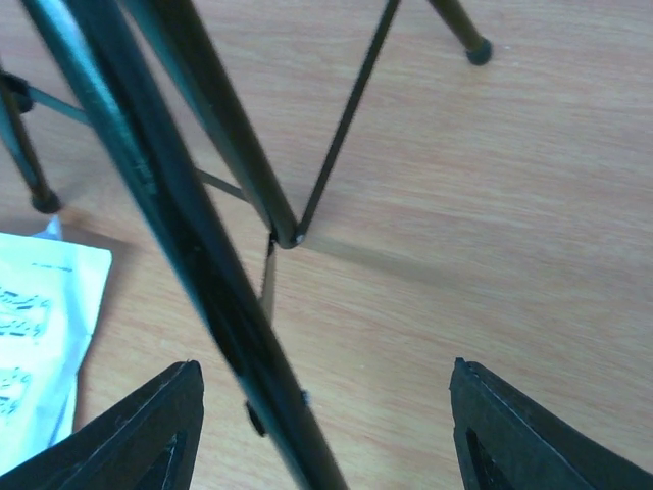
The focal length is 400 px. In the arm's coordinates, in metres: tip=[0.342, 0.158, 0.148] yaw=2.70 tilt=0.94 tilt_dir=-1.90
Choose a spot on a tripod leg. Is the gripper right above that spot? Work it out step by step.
Tripod leg: pixel (484, 51)
Spot straight below the gripper: (365, 422)
Gap right in the image ≈ 0.101 m
Gap up in the image ≈ 0.250 m
Image right, in the arm's axes = (cos(yaw), sin(yaw)) = (cos(2.70), sin(2.70)) = (-0.904, 0.427)
Image up, in the arm's axes = (-sin(yaw), cos(yaw)) = (-0.427, -0.904)
Move = gap right × image right + gap up × image up = 0.101 × (-0.904, 0.427) + 0.250 × (-0.427, -0.904) = (-0.198, -0.183) m
Goal = tip + move = (0.342, 0.158) + (-0.198, -0.183) = (0.144, -0.025) m
Length of the move = √((-0.198)² + (-0.183)²) = 0.270 m
Lined up (within 0.02 m)? 0.270 ≥ 0.02, so no
